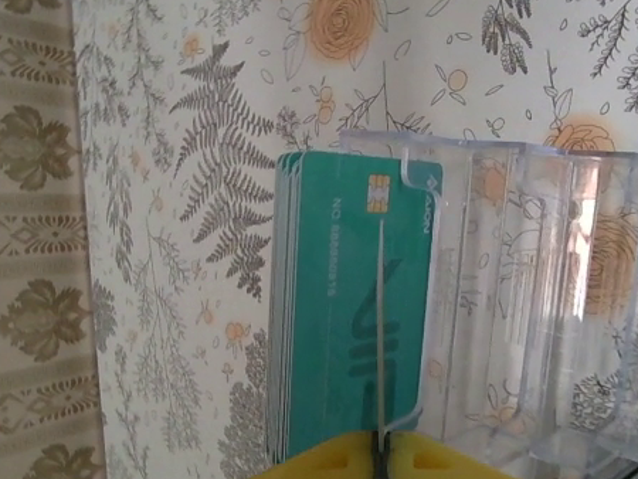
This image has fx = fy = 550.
I want to know how far the spot at pixel (153,384) is from the camera. Use a full sentence.
Judging by eye, the spot at pixel (153,384) is 41.7 centimeters from the camera.
If you stretched a string from the spot at pixel (139,172) straight to the spot at pixel (153,384), how long would it be? Use a full sentence.
The vector from the spot at pixel (139,172) to the spot at pixel (153,384) has a length of 15.6 centimeters.
Using depth, how far is the spot at pixel (280,343) from the spot at pixel (149,183)? Use a full sentence.
A straight line from the spot at pixel (280,343) to the spot at pixel (149,183) would be 28.3 centimeters long.
Could you check which is nearer to the camera, the spot at pixel (348,158) or the spot at pixel (309,3)? Use a full sentence.
Measured from the camera, the closer of the spot at pixel (348,158) and the spot at pixel (309,3) is the spot at pixel (348,158).
At what distance from the camera does the spot at pixel (280,343) appear? Use a full sentence.
Measured from the camera, the spot at pixel (280,343) is 15.3 centimeters away.
please estimate depth for the spot at pixel (139,172)
Use a full sentence.
The z-distance from the camera to the spot at pixel (139,172) is 41.2 centimeters.
